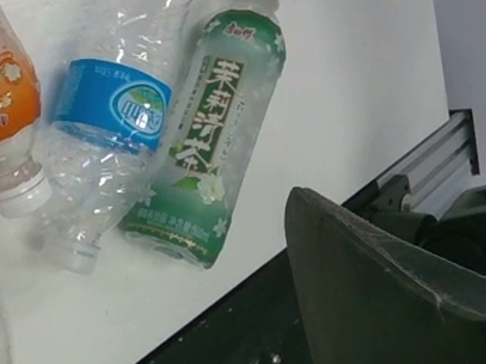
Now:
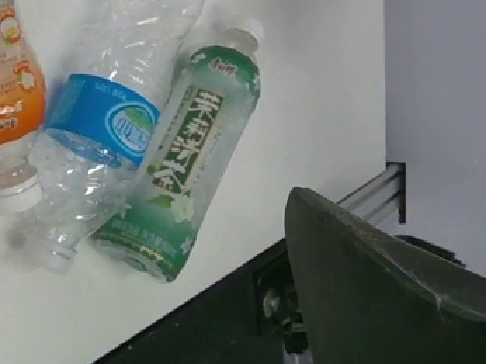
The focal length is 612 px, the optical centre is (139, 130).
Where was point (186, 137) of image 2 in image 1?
[207, 111]
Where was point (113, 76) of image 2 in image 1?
[119, 57]
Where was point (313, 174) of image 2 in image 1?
[367, 135]
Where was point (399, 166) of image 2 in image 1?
[465, 113]
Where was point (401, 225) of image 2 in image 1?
[474, 177]
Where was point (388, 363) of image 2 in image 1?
on the gripper
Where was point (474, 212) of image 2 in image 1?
out of view
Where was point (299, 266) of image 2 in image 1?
on the gripper
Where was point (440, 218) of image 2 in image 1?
out of view
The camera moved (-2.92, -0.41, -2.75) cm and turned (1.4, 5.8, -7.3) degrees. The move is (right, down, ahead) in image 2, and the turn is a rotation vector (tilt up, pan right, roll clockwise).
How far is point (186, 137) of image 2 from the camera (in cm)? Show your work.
Match in image 1: (207, 111)
Lens distortion: small
Corrected for the turn = (207, 111) rotated by (-1.4, -5.8, 7.3) degrees = (146, 131)
Parallax in x = 146 - 186 = -40 px
Pixels from centre = 146 - 139 = 7 px
Depth = (focal length · move right - pixels from centre · move ahead) / parallax = (612 · (-2.92) - 7 · (-2.75)) / (-40) = (-1787.04 - (-19.25)) / (-40) = -1767.79 / (-40) = 44.2 cm
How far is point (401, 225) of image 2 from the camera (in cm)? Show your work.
Match in image 1: (474, 177)
Lens distortion: small
Corrected for the turn = (474, 177) rotated by (-1.4, -5.8, 7.3) degrees = (389, 226)
Parallax in x = 389 - 401 = -12 px
Pixels from centre = 389 - 139 = 250 px
Depth = (focal length · move right - pixels from centre · move ahead) / parallax = (612 · (-2.92) - 250 · (-2.75)) / (-12) = (-1787.04 - (-687.5)) / (-12) = -1099.54 / (-12) = 91.6 cm
